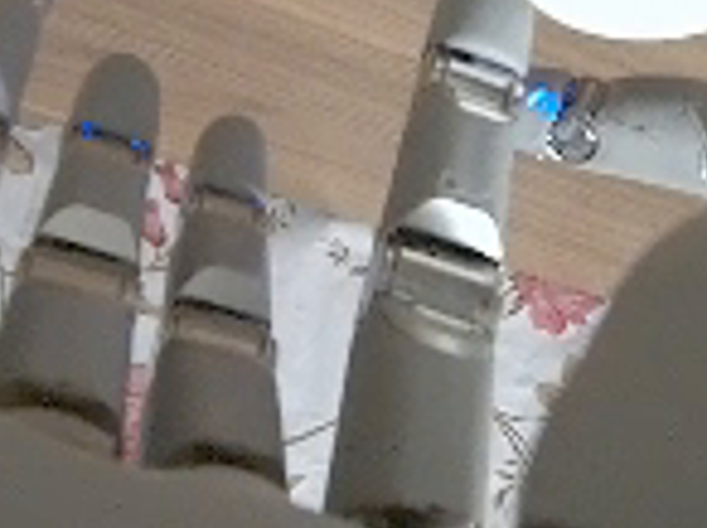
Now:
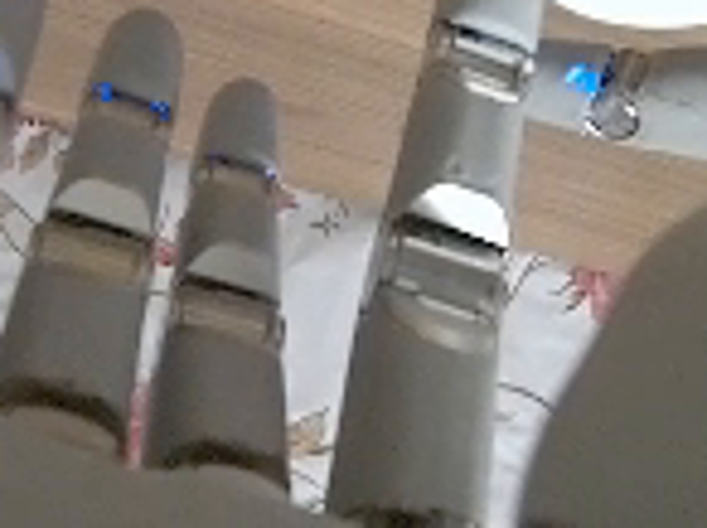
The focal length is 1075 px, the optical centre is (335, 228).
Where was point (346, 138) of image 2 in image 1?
[304, 136]
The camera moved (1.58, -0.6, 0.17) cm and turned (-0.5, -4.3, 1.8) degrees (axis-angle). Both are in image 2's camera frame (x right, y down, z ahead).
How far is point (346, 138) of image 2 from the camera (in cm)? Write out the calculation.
Same point in image 1: (304, 136)
Lens distortion: small, but non-square pixels can throw off triangulation
Depth by eye ≈ 52.1 cm
